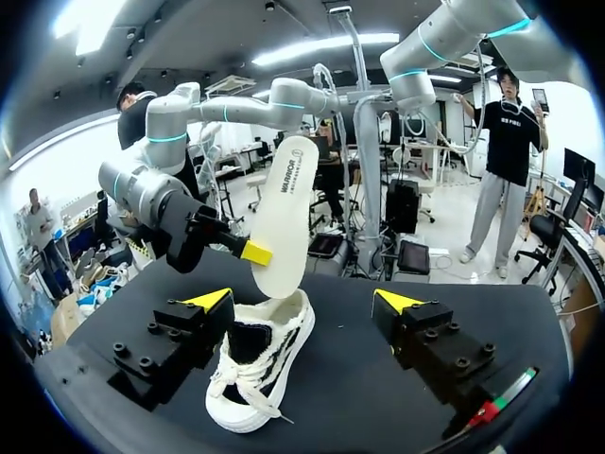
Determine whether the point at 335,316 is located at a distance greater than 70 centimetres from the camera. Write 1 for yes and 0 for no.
0

